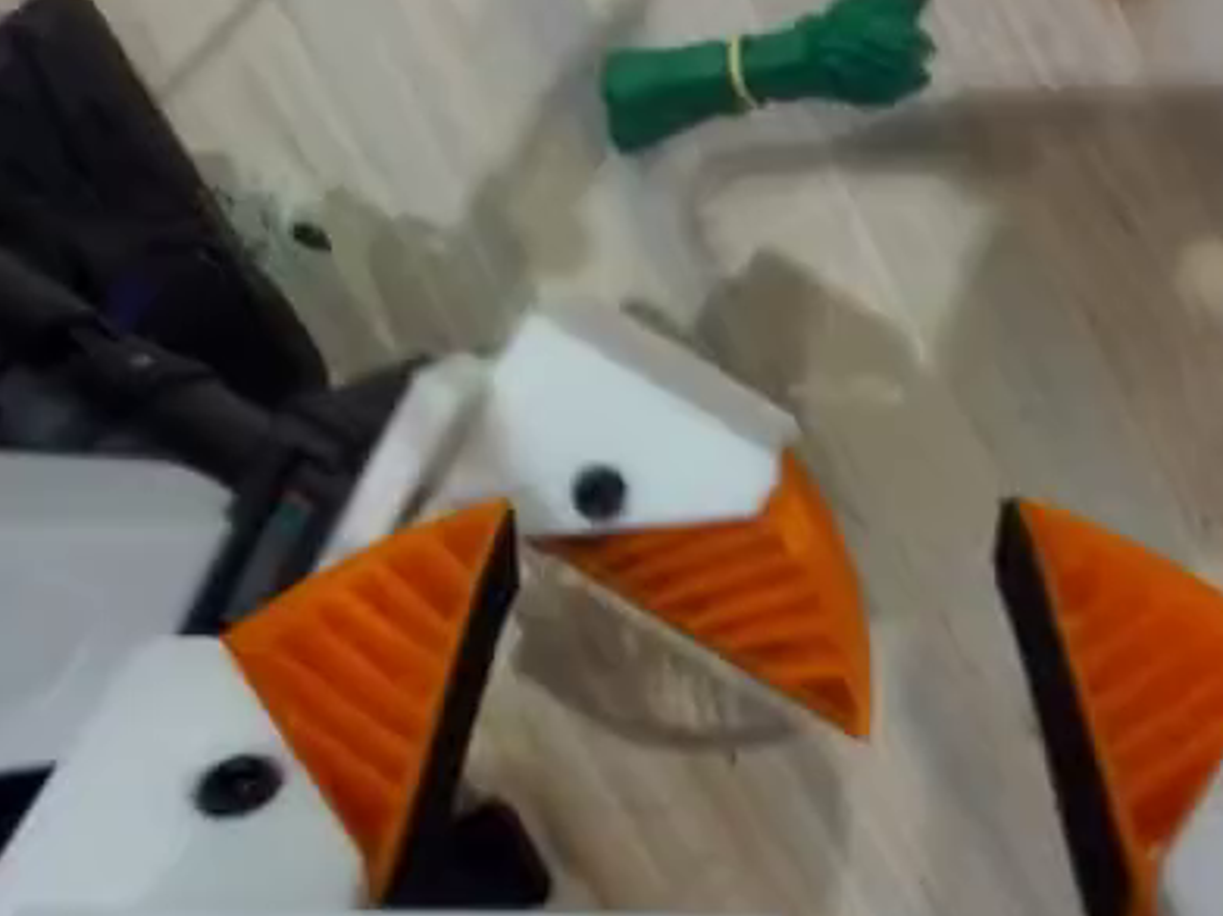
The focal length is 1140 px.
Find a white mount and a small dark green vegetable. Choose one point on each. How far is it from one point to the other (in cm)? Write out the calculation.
White mount: at (624, 436), depth ≈ 19.4 cm
Small dark green vegetable: at (767, 64), depth ≈ 32.5 cm
Gap in the image plane ≈ 11.5 cm
Depth gap = 32.5 - 19.4 = 13.1 cm
Straight-line distance = √(gap in the image plane² + depth gap²) = √(11.5² + 13.1²) = 17.4 cm
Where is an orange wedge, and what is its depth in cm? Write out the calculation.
Pixel: (720, 592)
Edge pixels: (700, 645), (806, 468)
Span in pixels = √((806 - 700)² + (645 - 468)²) = 206 px
True span ≈ 4.0 cm
Distance = focal length · true span / span in pixels = 1140 · 4.0 / 206 = 22.1 cm
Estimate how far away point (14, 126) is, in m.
0.392
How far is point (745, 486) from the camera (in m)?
0.195
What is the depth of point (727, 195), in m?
0.362
